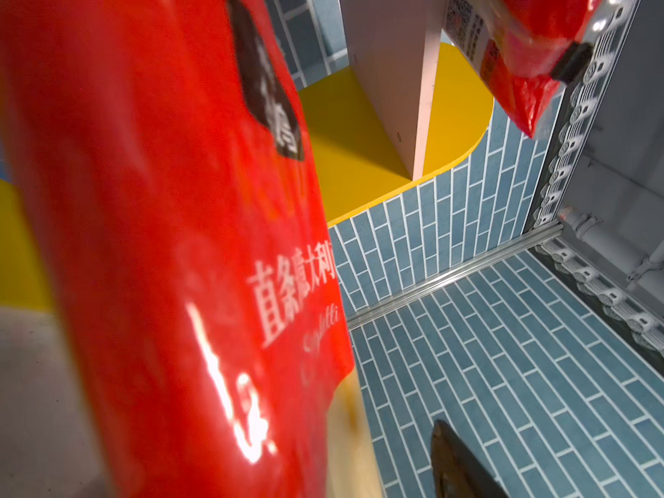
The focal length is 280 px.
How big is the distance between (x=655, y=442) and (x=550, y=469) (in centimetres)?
20.4

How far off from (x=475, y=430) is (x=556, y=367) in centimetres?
24.4

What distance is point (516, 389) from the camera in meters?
0.63

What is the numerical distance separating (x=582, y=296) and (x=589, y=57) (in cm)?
82.9

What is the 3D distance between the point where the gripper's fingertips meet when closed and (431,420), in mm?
702

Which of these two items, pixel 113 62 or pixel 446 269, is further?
pixel 446 269

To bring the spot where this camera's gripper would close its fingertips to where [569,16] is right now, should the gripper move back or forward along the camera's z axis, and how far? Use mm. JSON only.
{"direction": "forward", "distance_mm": 29}

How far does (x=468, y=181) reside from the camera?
0.66 meters

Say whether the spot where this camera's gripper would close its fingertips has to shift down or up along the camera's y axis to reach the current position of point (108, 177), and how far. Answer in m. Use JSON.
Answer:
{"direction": "up", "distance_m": 0.069}

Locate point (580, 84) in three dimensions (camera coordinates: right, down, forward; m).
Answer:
(0.501, -0.307, 0.563)

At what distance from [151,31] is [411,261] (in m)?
0.79

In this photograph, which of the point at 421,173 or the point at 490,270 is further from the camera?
the point at 490,270

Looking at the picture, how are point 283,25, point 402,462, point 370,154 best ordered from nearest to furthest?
point 370,154, point 283,25, point 402,462

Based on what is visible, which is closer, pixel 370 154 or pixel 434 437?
pixel 434 437

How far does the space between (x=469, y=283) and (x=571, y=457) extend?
17.45 inches

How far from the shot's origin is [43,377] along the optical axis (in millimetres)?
259

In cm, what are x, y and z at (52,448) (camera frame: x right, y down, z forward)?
(-24.1, 16.1, 24.0)

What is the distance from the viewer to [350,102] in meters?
0.39

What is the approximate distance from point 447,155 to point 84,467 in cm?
47.3

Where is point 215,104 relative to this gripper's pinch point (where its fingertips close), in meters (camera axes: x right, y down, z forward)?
(-0.028, -0.086, -0.028)

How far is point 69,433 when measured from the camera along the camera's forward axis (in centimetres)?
25.7

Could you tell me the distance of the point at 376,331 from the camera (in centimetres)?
84.8

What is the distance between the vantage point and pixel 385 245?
2.383ft

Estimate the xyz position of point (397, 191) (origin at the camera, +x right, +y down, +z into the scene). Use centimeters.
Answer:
(8.0, -6.2, 33.6)

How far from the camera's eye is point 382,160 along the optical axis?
349mm

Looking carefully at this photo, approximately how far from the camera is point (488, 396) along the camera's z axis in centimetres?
64.2

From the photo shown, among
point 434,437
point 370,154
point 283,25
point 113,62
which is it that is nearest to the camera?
point 113,62
